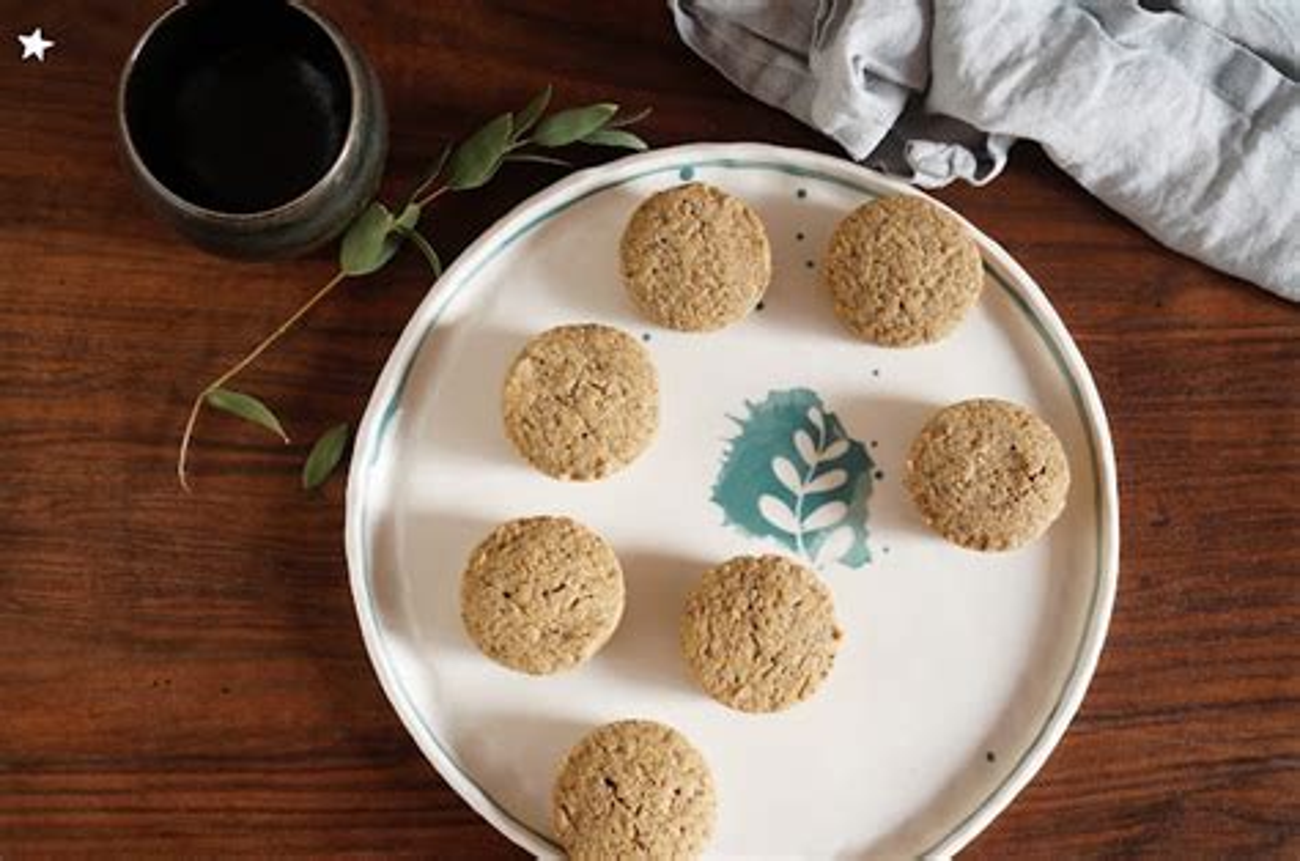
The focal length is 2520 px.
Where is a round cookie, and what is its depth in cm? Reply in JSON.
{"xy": [541, 593], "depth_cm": 86.4}
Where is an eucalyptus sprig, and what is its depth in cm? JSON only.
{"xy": [401, 231], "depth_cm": 89.4}
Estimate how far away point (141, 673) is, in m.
0.90
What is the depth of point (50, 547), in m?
0.90
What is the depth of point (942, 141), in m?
0.91
